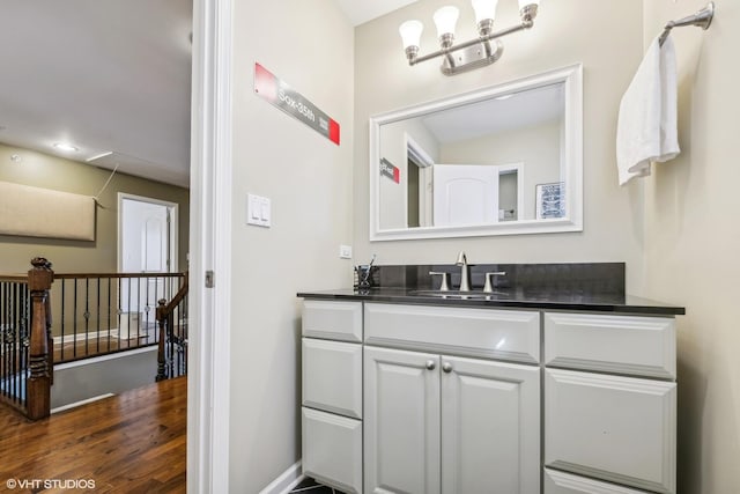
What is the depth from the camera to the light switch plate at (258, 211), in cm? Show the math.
Edge pixels: (258, 195), (258, 226)
True size parallel to the image plane ≈ 12.5 cm
Size in pixels = 226 − 195 = 31 px
Focal length ≈ 330 px
Depth = focal length × true size ÷ size in pixels = 330 × 12.5 ÷ 31 = 133.1 cm
